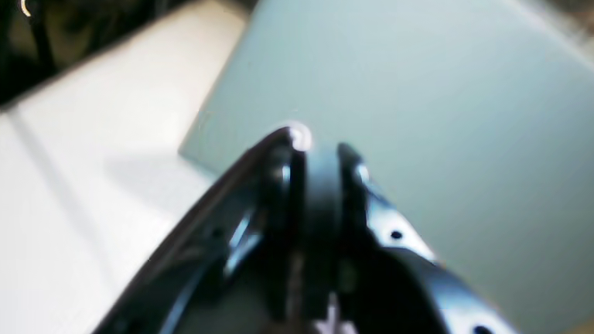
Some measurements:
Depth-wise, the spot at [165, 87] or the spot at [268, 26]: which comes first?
The spot at [268, 26], I think.
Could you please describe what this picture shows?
It is a blurry close-up of a dark, shiny object in front of a flat grey-green surface, with a white area to the left and a dark patch in the top left corner.
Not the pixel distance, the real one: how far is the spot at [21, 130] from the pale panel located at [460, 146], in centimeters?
I'd say 59.7 centimetres.
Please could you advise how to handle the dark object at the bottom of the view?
Approach it slowly and get a clearer view before gripping it gently, as its shape is too blurred to judge.
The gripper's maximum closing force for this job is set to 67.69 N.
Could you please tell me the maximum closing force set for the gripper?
67.69 N
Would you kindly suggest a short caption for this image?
Blurry view of a dark object and pale surfaces
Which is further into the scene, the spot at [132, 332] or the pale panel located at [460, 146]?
That's the pale panel located at [460, 146].
